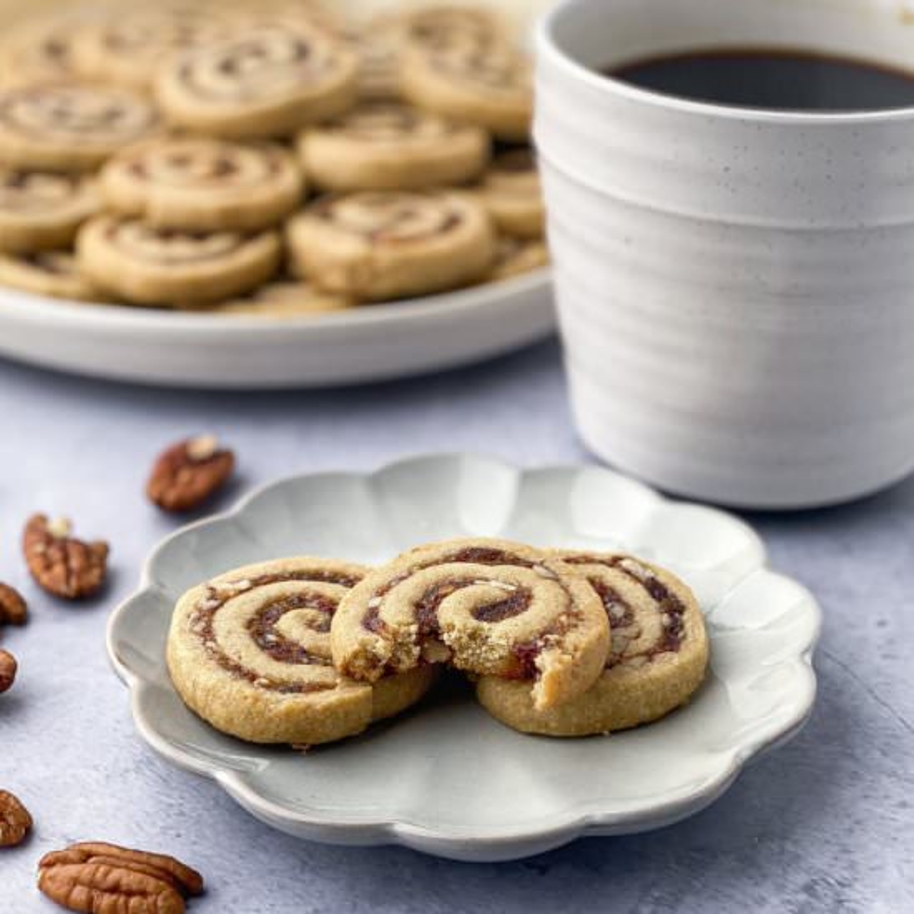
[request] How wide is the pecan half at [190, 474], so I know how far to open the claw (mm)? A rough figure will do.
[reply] 16 millimetres
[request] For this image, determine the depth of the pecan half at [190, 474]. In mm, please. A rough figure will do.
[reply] 575 millimetres
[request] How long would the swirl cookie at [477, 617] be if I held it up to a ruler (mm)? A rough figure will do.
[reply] 53 millimetres
